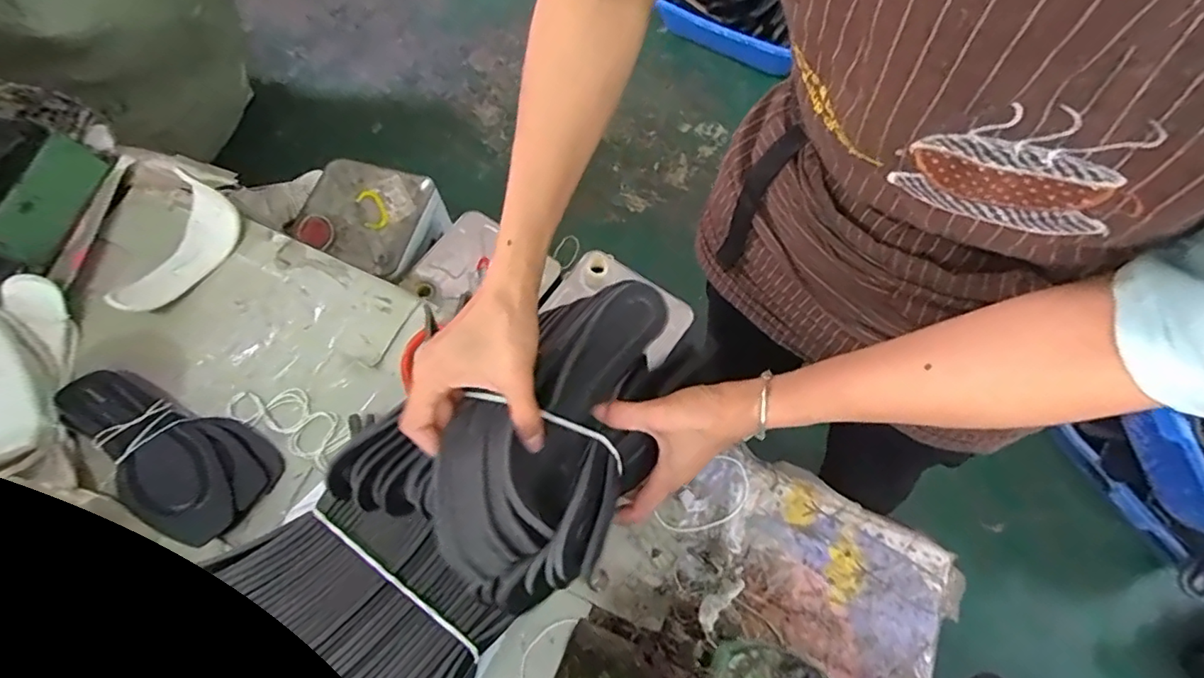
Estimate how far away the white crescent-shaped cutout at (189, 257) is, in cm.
65.0
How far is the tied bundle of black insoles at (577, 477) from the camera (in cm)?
40.1
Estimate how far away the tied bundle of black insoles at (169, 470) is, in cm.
57.6
